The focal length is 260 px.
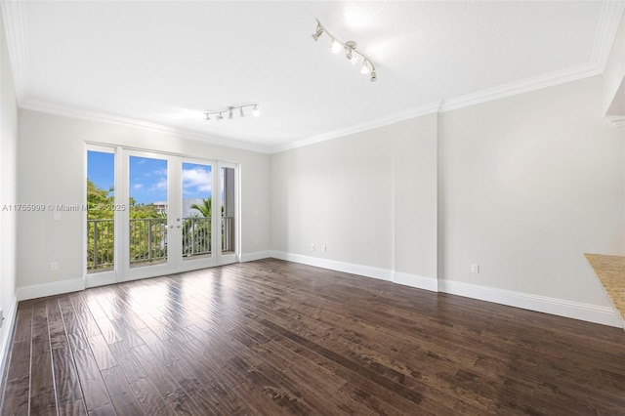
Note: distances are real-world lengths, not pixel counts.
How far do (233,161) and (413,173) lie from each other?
3.94m

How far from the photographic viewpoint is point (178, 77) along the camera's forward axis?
3102 millimetres

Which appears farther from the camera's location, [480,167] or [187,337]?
[480,167]

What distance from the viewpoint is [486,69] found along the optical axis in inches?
117

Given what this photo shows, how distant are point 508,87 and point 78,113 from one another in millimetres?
6114

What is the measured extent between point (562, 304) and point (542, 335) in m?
0.78

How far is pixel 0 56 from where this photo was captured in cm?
205

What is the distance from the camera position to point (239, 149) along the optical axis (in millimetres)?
6184

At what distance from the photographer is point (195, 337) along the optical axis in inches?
102

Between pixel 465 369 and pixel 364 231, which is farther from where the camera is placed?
pixel 364 231

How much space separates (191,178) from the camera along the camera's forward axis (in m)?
5.50

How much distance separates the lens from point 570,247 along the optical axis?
3.00 m

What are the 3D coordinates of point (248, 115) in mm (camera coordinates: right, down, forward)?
(-1065, -1536, 4395)

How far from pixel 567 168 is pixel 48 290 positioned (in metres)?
6.96

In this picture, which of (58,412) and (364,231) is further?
(364,231)

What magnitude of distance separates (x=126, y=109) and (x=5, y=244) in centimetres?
246

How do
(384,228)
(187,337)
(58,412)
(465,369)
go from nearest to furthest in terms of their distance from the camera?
(58,412), (465,369), (187,337), (384,228)

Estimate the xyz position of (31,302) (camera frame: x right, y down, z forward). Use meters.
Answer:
(-3.76, 1.26, 3.54)

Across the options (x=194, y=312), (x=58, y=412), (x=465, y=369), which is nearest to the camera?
(x=58, y=412)

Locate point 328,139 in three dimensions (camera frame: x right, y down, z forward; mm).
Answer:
(338, -1445, 5539)

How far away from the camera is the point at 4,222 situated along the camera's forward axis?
243 centimetres

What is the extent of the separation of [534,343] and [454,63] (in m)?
2.90

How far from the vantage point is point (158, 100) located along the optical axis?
3730 millimetres
